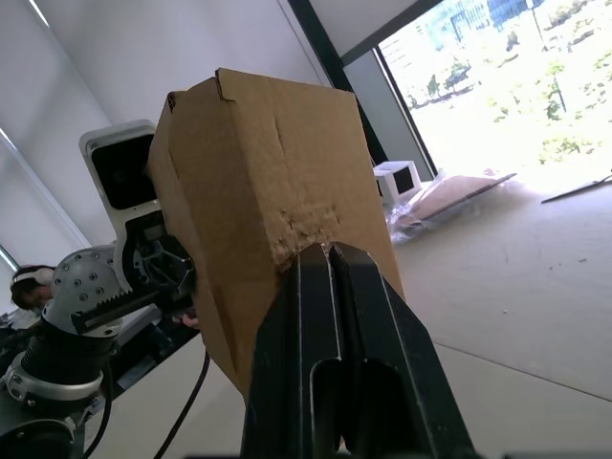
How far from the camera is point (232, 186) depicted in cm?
10.0

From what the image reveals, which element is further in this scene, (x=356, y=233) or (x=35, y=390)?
(x=35, y=390)

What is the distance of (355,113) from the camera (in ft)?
0.459

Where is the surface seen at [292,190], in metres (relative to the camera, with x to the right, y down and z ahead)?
(-0.004, -0.010, 0.105)

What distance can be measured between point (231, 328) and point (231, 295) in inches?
0.47

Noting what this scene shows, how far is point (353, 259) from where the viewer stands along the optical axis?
0.272 feet

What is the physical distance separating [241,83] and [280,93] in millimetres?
14

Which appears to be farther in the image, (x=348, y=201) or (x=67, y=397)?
(x=67, y=397)

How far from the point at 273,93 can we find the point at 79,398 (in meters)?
0.286

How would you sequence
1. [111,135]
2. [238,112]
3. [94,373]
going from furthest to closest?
[94,373], [111,135], [238,112]

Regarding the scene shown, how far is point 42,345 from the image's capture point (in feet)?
0.869

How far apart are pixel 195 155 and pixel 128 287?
14.6 centimetres

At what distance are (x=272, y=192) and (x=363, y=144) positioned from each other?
0.179 ft

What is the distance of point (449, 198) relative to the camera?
573 mm

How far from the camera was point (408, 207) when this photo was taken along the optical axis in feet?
1.978

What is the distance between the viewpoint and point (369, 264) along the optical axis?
80 millimetres

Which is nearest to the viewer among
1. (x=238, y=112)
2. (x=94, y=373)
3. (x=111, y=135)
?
(x=238, y=112)

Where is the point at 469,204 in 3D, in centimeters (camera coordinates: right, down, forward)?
(24.7, -3.5, 55.7)

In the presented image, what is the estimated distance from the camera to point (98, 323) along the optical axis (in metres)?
0.196

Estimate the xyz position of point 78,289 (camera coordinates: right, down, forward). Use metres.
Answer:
(-0.157, 0.043, 0.256)

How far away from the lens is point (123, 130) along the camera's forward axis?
204 millimetres

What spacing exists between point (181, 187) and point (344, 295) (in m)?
0.066

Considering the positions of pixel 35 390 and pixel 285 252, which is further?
pixel 35 390
